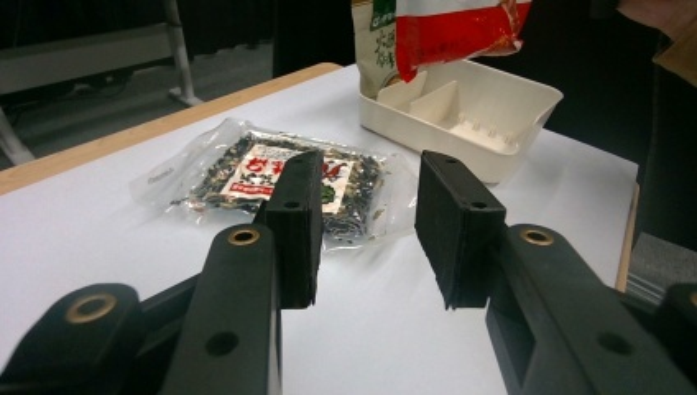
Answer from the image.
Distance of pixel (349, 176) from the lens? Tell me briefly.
I'd say 393 millimeters.
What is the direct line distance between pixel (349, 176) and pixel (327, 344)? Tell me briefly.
Looks like 187 millimeters.
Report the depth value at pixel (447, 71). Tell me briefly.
Depth: 524 millimeters.
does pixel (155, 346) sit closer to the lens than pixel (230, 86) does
Yes.
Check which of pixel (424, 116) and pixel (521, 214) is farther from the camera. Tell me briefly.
Pixel (424, 116) is further.
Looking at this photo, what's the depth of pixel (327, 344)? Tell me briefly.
258 millimeters or so.
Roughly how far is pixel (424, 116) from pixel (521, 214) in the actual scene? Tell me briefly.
It comes to 193 millimeters.
